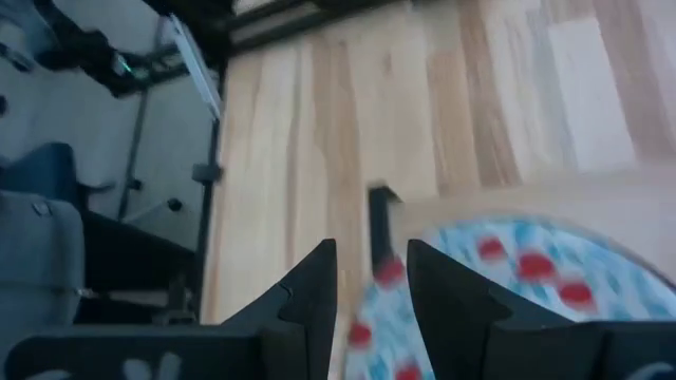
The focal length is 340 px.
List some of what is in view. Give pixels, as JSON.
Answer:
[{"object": "white floral-patterned mini bowls", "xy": [507, 285]}]

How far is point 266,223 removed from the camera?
1.476 ft

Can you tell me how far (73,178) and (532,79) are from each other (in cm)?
161.1

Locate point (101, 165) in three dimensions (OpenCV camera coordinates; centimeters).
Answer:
(-139.9, -15.9, 200.1)

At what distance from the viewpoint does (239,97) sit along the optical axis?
0.538 metres

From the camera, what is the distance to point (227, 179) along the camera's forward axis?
1.637 ft

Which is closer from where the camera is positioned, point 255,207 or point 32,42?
point 255,207

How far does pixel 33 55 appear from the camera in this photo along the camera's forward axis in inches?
21.95

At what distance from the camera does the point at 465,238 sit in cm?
13.9

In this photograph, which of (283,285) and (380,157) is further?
(380,157)

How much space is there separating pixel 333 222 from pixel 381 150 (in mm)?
104

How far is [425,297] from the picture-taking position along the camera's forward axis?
3.46 inches

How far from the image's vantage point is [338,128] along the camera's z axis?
0.445 meters

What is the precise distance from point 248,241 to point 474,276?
0.408 m

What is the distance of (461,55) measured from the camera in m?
0.401

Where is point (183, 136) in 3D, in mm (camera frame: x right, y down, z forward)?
(-802, -285, 1757)

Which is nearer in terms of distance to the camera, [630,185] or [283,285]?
[283,285]

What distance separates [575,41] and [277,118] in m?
0.366
